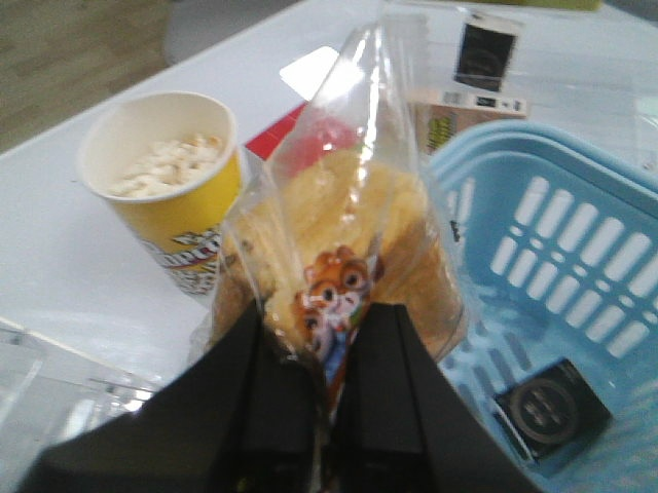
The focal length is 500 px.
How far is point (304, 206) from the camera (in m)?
0.112
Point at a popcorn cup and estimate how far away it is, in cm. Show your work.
Pixel: (177, 221)
Edges: (133, 230), (236, 136)
Apparent span = sqrt((236 - 133)**2 + (230 - 136)**2) = 139 px
True span ~ 11.0 cm
Distance from the camera = focal length * true span / apparent span = 500 * 11.0 / 139 = 39.6 cm
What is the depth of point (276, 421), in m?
0.078
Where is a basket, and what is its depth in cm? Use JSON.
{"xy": [556, 218], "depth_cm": 37.8}
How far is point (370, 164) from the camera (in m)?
0.121
